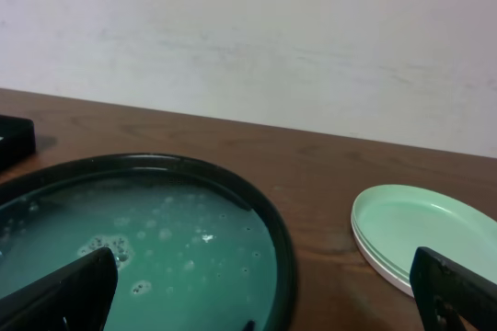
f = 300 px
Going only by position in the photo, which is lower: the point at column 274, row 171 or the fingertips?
the fingertips
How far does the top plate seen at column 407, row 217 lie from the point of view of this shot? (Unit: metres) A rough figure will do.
0.39
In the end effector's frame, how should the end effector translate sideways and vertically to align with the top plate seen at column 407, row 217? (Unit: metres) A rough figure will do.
right 0.19, down 0.15
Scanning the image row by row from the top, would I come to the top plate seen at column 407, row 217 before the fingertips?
yes
